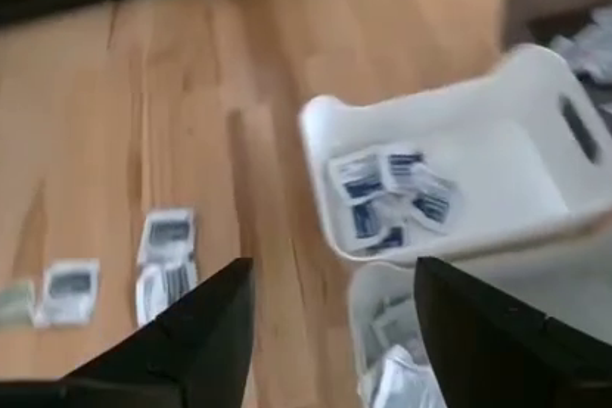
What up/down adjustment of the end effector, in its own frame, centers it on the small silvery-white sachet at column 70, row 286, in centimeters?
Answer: 16.2 centimeters down.
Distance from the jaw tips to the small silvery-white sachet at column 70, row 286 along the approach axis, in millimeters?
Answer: 256 millimeters.
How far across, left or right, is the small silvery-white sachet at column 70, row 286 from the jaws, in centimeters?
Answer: 20.4 centimeters left.
